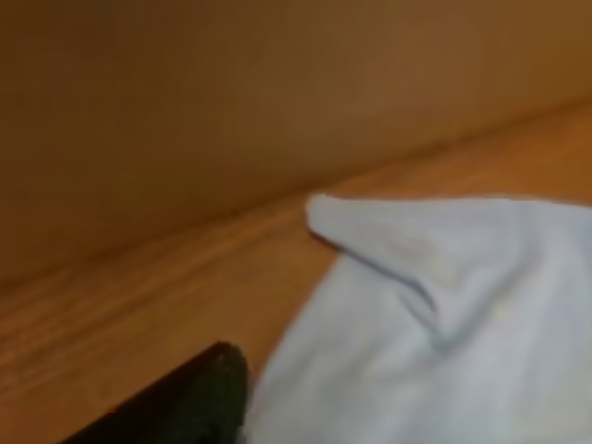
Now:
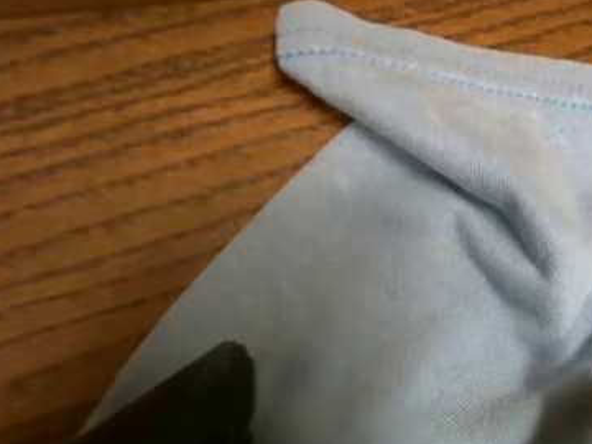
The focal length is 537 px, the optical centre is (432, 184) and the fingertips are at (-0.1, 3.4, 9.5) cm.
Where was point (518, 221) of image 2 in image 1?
[423, 289]
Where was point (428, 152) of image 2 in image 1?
[379, 261]
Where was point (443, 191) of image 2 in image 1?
[390, 278]
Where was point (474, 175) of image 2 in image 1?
[399, 270]
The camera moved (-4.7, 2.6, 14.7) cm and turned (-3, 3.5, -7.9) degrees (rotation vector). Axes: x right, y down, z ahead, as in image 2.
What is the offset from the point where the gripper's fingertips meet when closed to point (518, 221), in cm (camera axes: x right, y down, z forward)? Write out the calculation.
In image 1: (423, 289)
Lens distortion: small
Corrected for the turn = (423, 289) rotated by (3, -3.5, 7.9) degrees = (378, 256)
Parallax in x = 378 - 518 = -140 px
Pixels from centre = 378 - 432 = -54 px
Depth = (focal length * move right - pixels from centre * move ahead) / parallax = (537 * (-4.7) - (-54) * 14.7) / (-140) = (-2523.9 - (-793.8)) / (-140) = -1730.1 / (-140) = 12.4 cm
Right of the camera = (x - centre x) * depth / focal length = (518 - 432) * 12.4 / 537 = 2.0 cm
Down from the camera = (y - centre y) * depth / focal length = (221 - 184) * 12.4 / 537 = 0.9 cm
Offset = (right, down, depth) - fingertips = (2.0, 0.9, 12.4) - (-0.1, 3.4, 9.5) = (2.1, -2.5, 2.9) cm
Between the fingers? no
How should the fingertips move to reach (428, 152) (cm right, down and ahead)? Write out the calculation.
In image 1: (379, 261)
Lens distortion: small
Corrected for the turn = (379, 261) rotated by (3, -3.5, 7.9) degrees = (338, 223)
Parallax in x = 338 - 428 = -90 px
Pixels from centre = 338 - 432 = -94 px
Depth = (focal length * move right - pixels from centre * move ahead) / parallax = (537 * (-4.7) - (-94) * 14.7) / (-90) = (-2523.9 - (-1381.8)) / (-90) = -1142.1 / (-90) = 12.7 cm
Right of the camera = (x - centre x) * depth / focal length = (428 - 432) * 12.7 / 537 = -0.1 cm
Down from the camera = (y - centre y) * depth / focal length = (152 - 184) * 12.7 / 537 = -0.8 cm
Offset = (right, down, depth) - fingertips = (-0.1, -0.8, 12.7) - (-0.1, 3.4, 9.5) = (0.0, -4.2, 3.2) cm
Between the fingers? no
